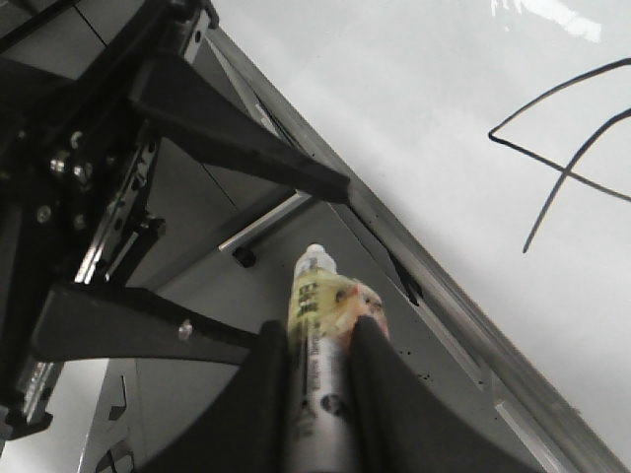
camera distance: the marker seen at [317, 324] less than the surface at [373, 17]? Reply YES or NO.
YES
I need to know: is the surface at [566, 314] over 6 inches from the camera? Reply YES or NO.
YES
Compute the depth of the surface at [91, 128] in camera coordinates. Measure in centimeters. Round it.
That's 15 centimeters.
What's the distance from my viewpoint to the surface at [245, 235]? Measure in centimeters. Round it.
Close to 141 centimeters.
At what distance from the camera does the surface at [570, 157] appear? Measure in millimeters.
221 millimeters.
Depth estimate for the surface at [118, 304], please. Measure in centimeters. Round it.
Looks like 16 centimeters.
